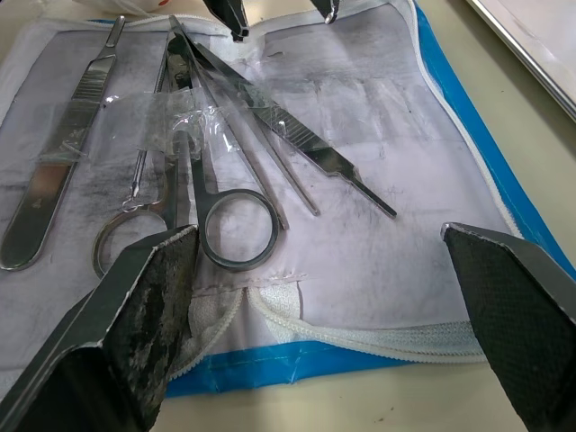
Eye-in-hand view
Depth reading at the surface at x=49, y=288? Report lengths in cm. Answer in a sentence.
It's about 8.4 cm away.

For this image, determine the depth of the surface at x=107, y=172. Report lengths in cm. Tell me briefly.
10.4 cm.

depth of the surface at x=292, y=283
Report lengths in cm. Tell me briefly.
8.6 cm, roughly.

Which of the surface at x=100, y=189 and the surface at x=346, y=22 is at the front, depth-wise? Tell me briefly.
The surface at x=100, y=189, it seems.

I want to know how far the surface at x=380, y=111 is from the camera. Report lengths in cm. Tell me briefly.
Roughly 11.6 cm.

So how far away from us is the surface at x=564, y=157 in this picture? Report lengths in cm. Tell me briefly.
Roughly 10.4 cm from the viewpoint.

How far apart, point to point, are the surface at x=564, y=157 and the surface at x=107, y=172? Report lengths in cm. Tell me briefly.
Just about 13.6 cm.

